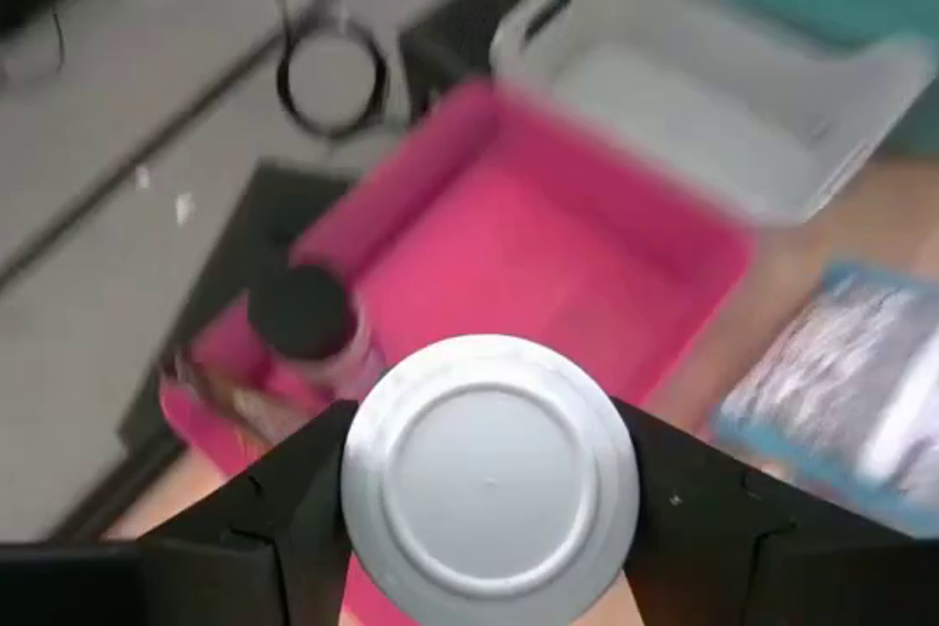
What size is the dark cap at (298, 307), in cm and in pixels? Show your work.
True size ~ 4.3 cm
Endpoints: (272, 274), (335, 353)
Size in the image = sqrt((335 - 272)**2 + (353 - 274)**2) = 101 px
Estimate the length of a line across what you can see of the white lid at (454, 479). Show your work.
True size ~ 4.2 cm
Endpoints: (343, 479), (637, 479)
Size in the image = 637 - 343 = 294 px
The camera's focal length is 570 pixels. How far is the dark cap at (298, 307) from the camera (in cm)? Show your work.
Depth = focal length * true size / size in the image = 570 * 4.3 / 101 = 24.3 cm
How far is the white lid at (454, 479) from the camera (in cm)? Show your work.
Depth = focal length * true size / size in the image = 570 * 4.2 / 294 = 8.1 cm
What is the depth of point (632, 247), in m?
0.334
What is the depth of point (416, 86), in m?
0.829
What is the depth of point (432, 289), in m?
0.352
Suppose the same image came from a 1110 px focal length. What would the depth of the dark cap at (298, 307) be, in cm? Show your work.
Depth = focal length * true size / size in the image = 1110 * 4.3 / 101 = 47.3 cm
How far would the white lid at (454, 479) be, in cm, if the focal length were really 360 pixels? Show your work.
Depth = focal length * true size / size in the image = 360 * 4.2 / 294 = 5.1 cm
